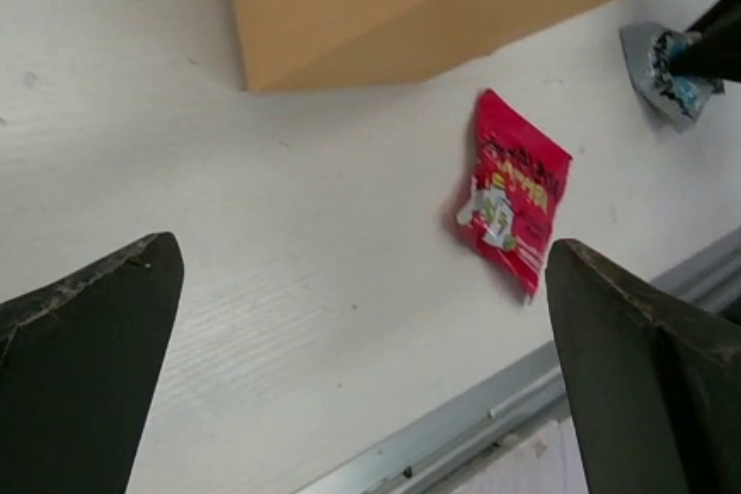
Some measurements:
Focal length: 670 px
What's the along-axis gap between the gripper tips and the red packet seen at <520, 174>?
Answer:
0.172 meters ahead.
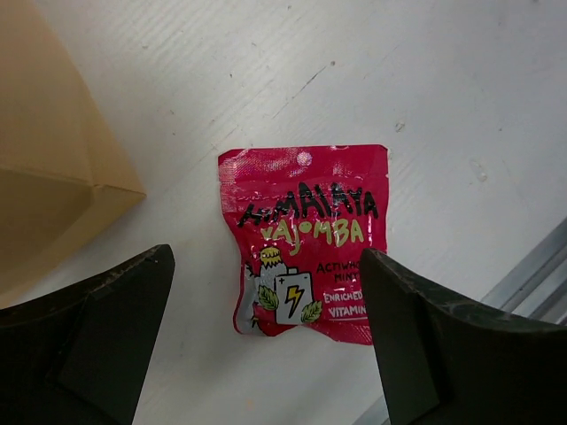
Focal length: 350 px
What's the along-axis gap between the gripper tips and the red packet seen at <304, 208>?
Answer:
0.033 meters ahead.
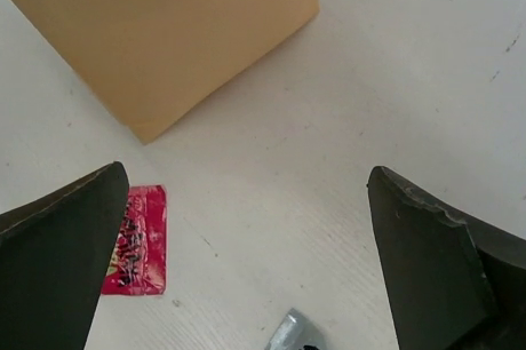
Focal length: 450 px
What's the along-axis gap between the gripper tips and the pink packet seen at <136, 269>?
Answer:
0.058 meters ahead.
